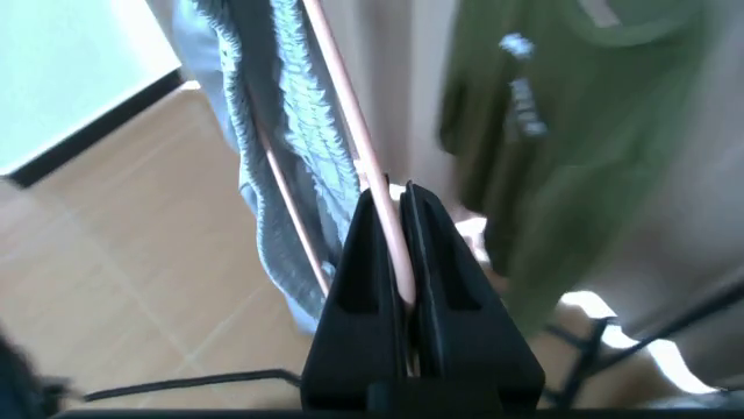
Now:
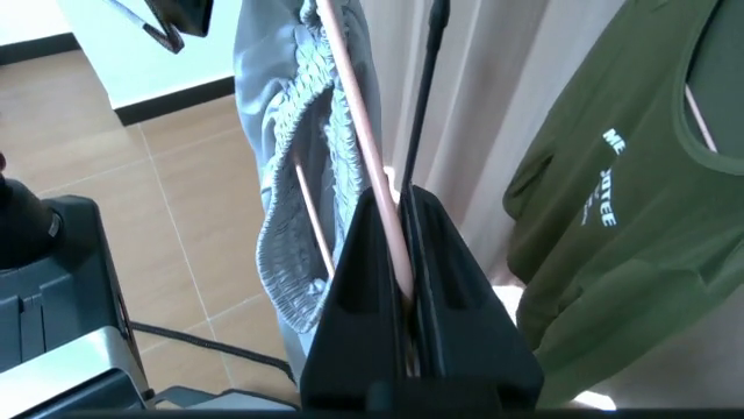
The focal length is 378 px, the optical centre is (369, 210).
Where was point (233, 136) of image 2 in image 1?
[151, 162]
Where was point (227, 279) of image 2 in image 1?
[195, 310]
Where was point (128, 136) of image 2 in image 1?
[34, 200]
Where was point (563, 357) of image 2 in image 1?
[532, 279]
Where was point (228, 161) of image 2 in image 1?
[154, 190]
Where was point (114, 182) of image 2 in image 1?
[36, 253]
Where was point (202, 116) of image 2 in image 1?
[110, 152]
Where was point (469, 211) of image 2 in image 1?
[411, 160]
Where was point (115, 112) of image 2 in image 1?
[10, 178]
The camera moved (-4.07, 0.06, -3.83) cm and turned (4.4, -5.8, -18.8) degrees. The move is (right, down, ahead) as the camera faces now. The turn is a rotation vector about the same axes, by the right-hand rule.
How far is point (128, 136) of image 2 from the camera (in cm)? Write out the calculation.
Same point in image 1: (34, 200)
Lens distortion: small
With the camera's turn undone = (34, 200) rotated by (-4.4, 5.8, 18.8) degrees = (113, 136)
Disparity in x = 113 − 128 = -15 px
Pixels from centre = 113 − 369 = -256 px
Depth = (focal length × move right − pixels from centre × move ahead) ÷ disparity = (378 × (-4.07) − (-256) × (-3.83)) ÷ (-15) = (-1538.46 − 980.48) ÷ (-15) = -2518.94 ÷ (-15) = 167.9 cm
